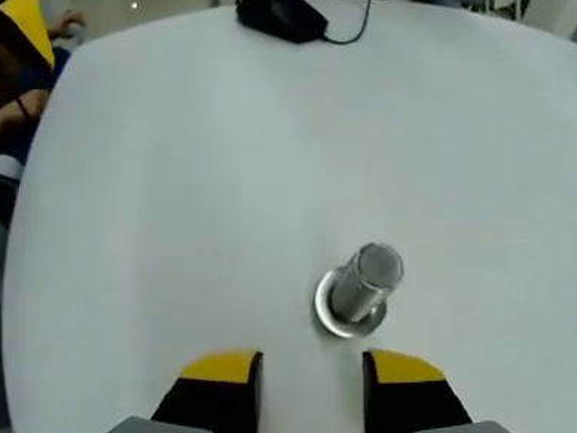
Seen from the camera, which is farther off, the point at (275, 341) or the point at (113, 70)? point at (113, 70)
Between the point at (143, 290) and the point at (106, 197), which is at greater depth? point at (106, 197)
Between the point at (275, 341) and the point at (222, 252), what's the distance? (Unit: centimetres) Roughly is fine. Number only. 6
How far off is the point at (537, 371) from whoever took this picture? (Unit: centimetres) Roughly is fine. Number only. 14
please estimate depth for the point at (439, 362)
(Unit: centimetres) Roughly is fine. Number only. 15
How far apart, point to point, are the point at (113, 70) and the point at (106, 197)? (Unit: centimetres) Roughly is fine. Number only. 17
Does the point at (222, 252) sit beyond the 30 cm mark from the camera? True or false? false
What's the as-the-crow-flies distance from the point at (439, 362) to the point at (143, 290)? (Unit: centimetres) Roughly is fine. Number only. 17
